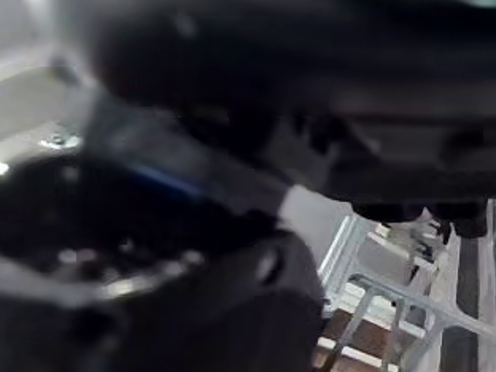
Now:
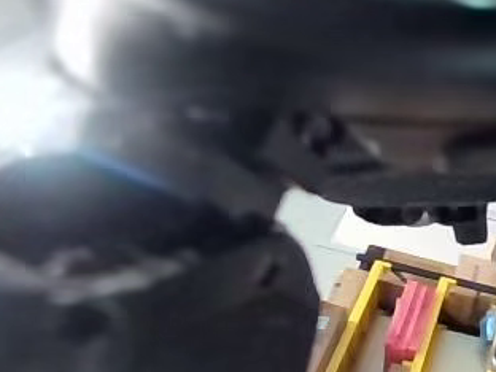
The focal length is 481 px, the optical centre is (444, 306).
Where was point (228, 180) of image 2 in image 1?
on the gripper
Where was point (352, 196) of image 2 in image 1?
on the gripper
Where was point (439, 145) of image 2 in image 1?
on the gripper
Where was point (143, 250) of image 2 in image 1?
on the gripper
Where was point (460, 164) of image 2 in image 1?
on the gripper
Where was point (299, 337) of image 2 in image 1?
on the gripper
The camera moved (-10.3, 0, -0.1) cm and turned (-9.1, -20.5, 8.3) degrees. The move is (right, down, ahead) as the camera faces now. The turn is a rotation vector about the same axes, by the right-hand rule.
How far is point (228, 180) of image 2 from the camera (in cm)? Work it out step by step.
Match in image 1: it moves with the camera, so can't triangulate
Depth ~ 5.4 cm
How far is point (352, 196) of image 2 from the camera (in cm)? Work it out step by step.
Match in image 1: it moves with the camera, so can't triangulate
Depth ~ 6.5 cm
